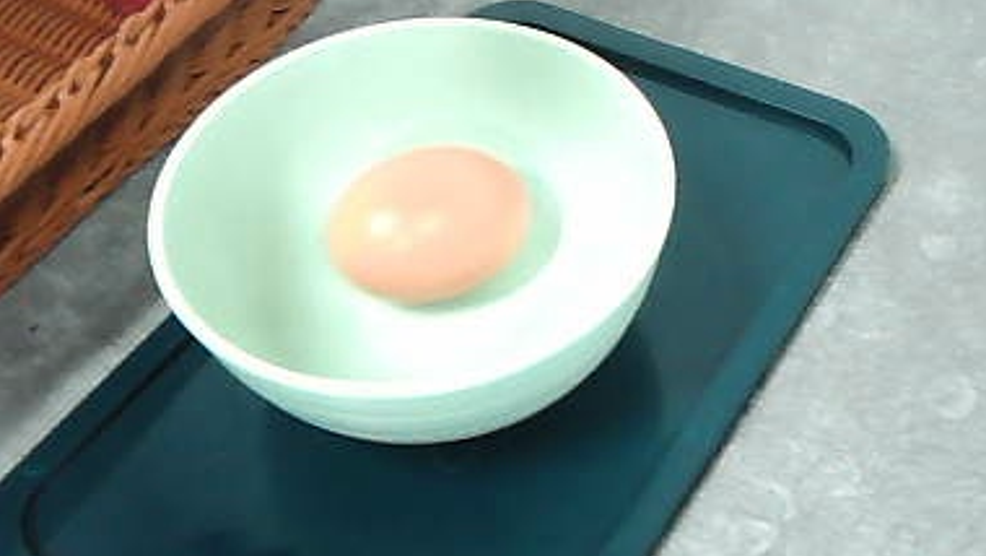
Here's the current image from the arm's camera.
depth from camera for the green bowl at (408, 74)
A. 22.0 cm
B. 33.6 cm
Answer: B
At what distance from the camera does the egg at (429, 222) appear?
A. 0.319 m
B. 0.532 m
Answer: A
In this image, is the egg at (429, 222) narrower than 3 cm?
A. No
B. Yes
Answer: A
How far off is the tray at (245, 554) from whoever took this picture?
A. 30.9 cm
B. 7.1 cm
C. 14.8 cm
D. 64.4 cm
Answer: A
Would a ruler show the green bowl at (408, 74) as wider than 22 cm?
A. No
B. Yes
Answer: A
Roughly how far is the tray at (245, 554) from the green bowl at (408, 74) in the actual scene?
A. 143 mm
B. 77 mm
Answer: A
